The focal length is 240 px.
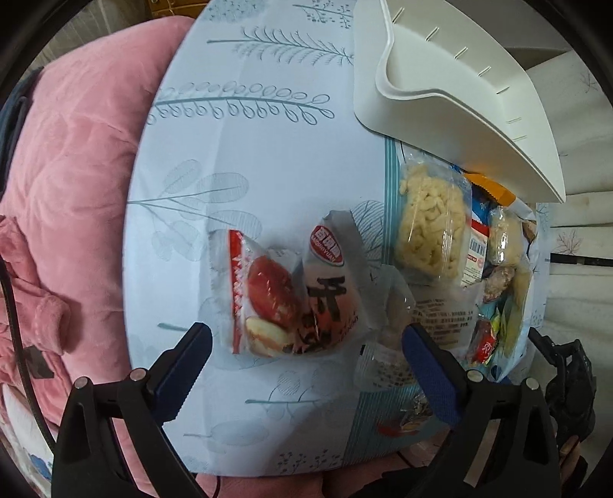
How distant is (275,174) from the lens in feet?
0.539

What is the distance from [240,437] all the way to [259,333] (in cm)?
13.7

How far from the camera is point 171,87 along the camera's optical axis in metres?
0.140

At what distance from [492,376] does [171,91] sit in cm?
52.4

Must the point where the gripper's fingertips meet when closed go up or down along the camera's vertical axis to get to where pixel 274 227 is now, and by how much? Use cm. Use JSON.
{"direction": "up", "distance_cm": 5.8}

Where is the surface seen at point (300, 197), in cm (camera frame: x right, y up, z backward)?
(-0.3, 4.6, -16.9)

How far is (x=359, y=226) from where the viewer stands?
0.180 metres

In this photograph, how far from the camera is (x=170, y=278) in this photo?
0.150 metres

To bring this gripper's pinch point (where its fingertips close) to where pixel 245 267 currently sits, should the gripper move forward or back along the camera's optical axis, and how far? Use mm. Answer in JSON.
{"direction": "back", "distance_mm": 20}

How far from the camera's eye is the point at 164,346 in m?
0.150

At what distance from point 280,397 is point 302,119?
22.8 centimetres

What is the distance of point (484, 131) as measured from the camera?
0.117m

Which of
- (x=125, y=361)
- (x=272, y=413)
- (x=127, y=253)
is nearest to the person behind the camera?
(x=127, y=253)

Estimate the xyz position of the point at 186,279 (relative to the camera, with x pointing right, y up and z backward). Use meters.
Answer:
(-0.084, -0.014, -0.153)

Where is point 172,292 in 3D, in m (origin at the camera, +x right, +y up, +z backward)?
(-0.096, -0.024, -0.151)

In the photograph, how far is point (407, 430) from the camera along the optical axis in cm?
20.1

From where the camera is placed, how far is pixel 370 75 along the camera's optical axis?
0.421 feet

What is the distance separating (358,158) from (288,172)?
6.0 cm

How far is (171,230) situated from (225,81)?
134 millimetres

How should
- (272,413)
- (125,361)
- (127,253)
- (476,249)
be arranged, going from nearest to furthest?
1. (127,253)
2. (272,413)
3. (476,249)
4. (125,361)

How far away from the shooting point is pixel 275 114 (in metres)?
0.162

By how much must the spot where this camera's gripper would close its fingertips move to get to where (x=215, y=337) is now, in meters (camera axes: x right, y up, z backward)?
(-0.066, -0.022, -0.028)

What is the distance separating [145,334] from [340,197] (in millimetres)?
186

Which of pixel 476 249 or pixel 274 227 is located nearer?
pixel 274 227

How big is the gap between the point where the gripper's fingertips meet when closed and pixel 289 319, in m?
0.023

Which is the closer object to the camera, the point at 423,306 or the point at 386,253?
the point at 423,306

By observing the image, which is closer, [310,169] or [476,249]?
[310,169]
